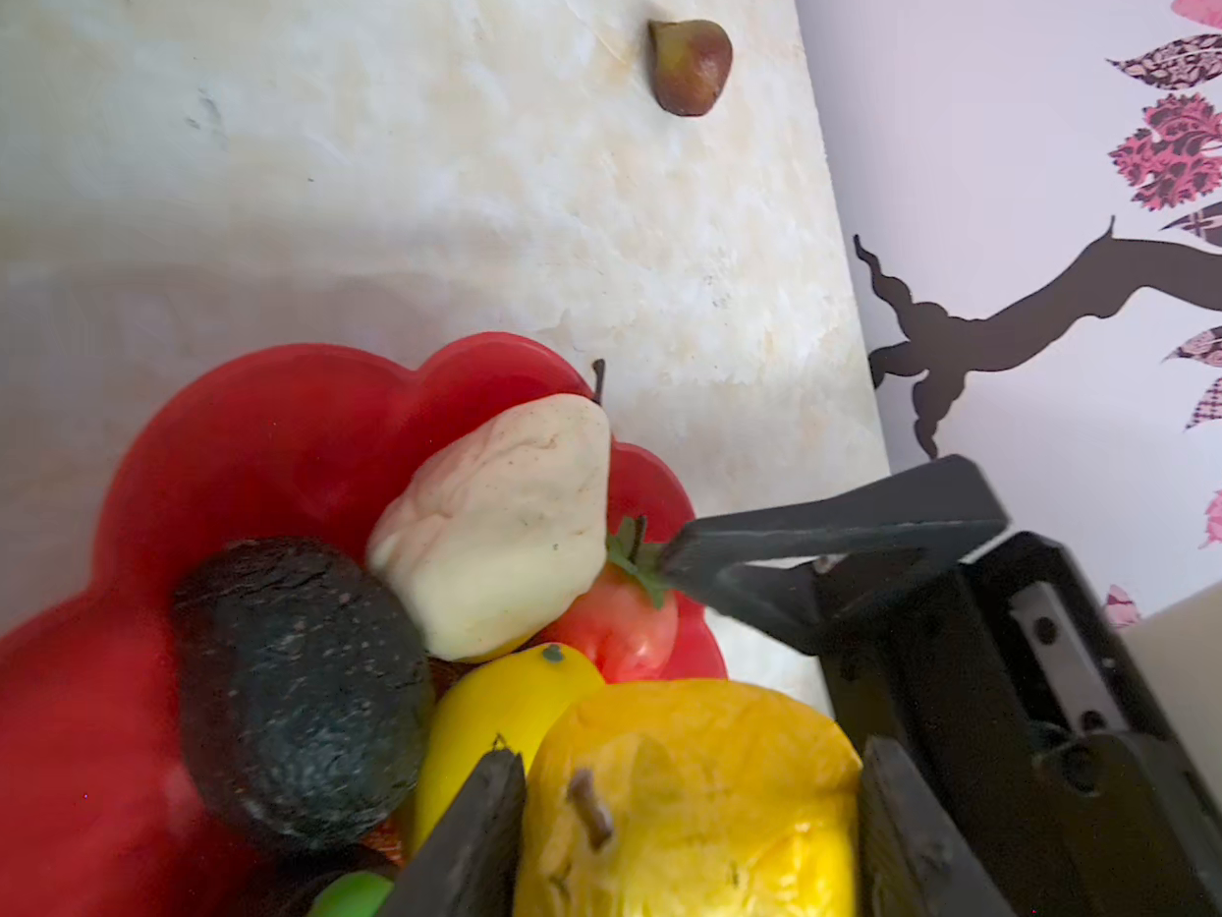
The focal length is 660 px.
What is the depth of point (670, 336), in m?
0.39
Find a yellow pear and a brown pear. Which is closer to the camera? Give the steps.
Yellow pear: pixel (685, 901), depth ≈ 6.9 cm
Brown pear: pixel (692, 45), depth ≈ 38.9 cm
Compare the depths: 6.9 < 38.9
Answer: yellow pear
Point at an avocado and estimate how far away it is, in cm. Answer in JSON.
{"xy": [305, 689], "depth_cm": 15.7}
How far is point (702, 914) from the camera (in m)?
0.07
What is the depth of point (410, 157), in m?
0.27
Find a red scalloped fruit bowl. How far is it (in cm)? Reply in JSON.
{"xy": [24, 869], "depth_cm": 13.4}
